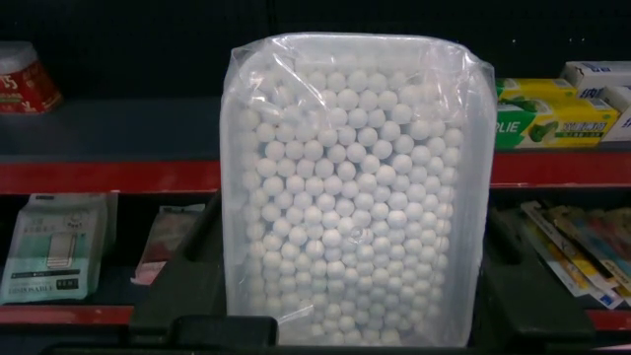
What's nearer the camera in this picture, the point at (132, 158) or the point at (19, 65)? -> the point at (132, 158)
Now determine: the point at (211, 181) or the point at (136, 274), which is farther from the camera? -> the point at (136, 274)
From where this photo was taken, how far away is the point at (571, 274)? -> 67.1 cm
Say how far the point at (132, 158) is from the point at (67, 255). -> 50.5 cm
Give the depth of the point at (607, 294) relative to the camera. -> 64.9 cm
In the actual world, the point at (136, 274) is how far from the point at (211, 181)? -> 47.6 cm
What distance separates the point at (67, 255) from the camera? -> 71.0 cm
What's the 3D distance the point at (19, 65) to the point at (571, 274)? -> 102.7 cm
